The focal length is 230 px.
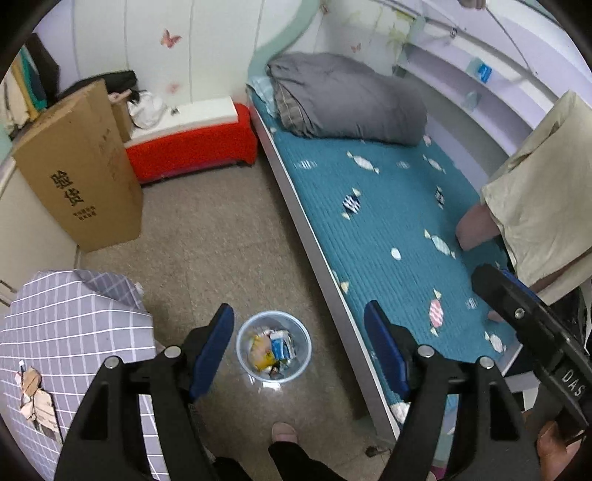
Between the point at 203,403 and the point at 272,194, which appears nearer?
the point at 203,403

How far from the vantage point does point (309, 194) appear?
817mm

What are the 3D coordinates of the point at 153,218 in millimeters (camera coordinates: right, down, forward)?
(-840, -166, 1128)

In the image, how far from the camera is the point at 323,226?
2.468 ft

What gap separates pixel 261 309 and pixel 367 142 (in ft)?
3.295

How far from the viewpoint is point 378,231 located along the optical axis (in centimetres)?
77.8

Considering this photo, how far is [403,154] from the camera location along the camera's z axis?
43.44 inches

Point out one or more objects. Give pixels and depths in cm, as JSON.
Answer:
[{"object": "speckled floor", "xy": [222, 229], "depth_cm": 117.2}, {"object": "pale blue trash bin", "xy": [274, 350], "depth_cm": 83.4}, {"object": "bed", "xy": [389, 222], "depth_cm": 81.0}]

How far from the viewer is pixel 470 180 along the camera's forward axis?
3.724 feet

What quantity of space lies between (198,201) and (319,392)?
47.15 inches

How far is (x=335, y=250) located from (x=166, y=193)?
1127 millimetres

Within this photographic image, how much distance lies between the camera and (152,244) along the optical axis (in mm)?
1053

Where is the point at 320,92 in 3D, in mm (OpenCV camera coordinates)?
(106, -696, 853)

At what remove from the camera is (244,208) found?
126.2 centimetres

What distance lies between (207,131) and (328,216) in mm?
855

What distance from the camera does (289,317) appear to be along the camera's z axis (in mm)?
740

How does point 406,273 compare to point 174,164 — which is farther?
point 174,164

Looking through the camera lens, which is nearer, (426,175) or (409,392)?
(409,392)
